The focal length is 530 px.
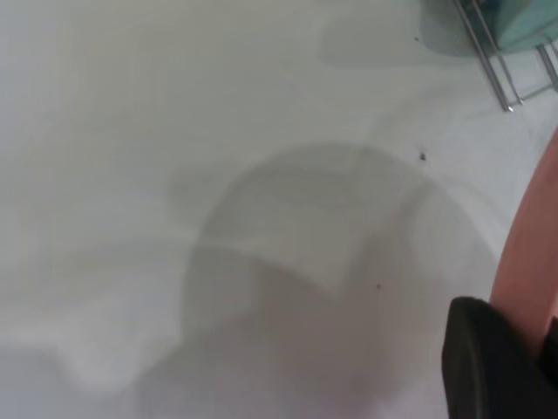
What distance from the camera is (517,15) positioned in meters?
0.303

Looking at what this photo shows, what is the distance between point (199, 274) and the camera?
20.3 centimetres

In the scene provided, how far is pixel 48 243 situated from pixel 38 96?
2.05 inches

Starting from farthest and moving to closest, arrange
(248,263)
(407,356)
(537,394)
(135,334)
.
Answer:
(407,356), (248,263), (135,334), (537,394)

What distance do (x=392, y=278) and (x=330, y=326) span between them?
0.046 metres

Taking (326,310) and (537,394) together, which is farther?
(326,310)

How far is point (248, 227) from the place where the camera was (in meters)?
0.220

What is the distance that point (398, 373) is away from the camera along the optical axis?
0.807ft

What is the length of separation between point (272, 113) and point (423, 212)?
0.100 metres

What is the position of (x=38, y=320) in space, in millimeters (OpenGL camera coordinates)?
(-77, -33, -168)

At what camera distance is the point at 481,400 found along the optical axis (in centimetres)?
8.7

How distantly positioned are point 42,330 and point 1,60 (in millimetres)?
92

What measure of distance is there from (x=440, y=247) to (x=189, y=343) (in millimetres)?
151

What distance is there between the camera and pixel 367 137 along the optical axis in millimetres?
275

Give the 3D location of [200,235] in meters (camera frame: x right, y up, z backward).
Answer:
(-0.033, -0.008, -0.207)

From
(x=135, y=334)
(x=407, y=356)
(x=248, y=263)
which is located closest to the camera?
(x=135, y=334)

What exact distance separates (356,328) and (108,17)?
16.5 centimetres

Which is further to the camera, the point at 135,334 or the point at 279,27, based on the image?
the point at 279,27

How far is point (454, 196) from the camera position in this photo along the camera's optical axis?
11.90 inches

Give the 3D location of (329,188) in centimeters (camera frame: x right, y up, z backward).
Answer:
(2.1, 1.3, -25.1)

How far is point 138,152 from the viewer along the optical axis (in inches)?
7.94

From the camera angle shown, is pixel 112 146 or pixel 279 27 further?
pixel 279 27

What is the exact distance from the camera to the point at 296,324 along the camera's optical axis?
0.221m
